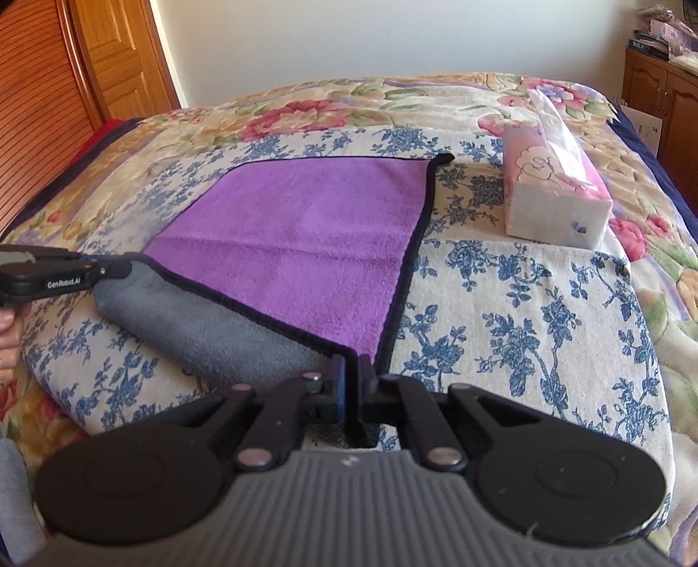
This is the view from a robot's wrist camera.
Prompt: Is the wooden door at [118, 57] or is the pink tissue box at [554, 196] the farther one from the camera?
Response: The wooden door.

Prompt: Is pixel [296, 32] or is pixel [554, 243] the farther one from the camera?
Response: Pixel [296, 32].

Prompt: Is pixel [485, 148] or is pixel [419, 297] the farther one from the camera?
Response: Pixel [485, 148].

